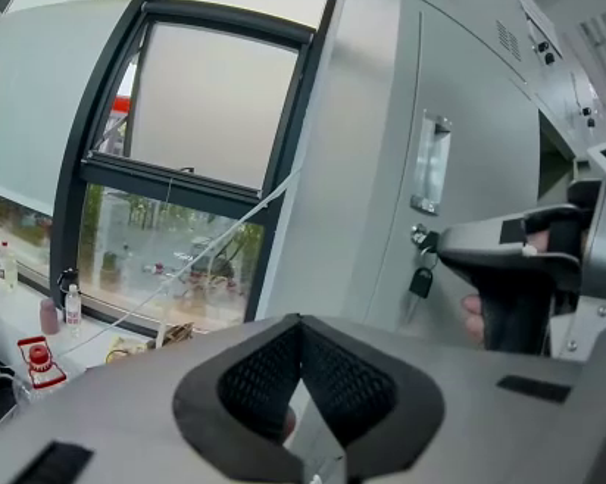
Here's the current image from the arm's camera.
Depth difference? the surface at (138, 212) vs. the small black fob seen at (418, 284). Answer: 28.4 inches
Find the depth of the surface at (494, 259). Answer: 4.5 inches
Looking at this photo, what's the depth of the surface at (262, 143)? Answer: 37.9 inches
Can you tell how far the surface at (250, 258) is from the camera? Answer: 42.8 inches
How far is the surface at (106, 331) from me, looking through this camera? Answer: 29.6 inches
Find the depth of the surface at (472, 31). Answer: 7.5 inches
